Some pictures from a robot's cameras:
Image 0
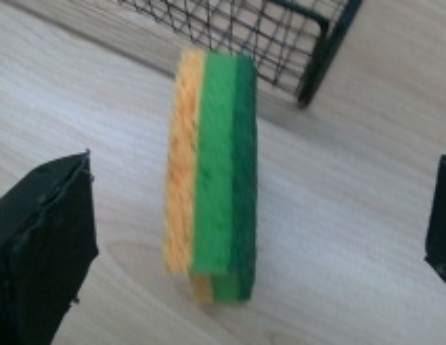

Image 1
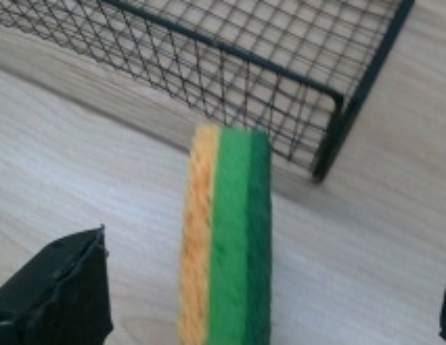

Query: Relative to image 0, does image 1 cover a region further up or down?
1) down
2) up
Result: 2
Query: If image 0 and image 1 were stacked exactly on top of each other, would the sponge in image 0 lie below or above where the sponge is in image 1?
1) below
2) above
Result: 2
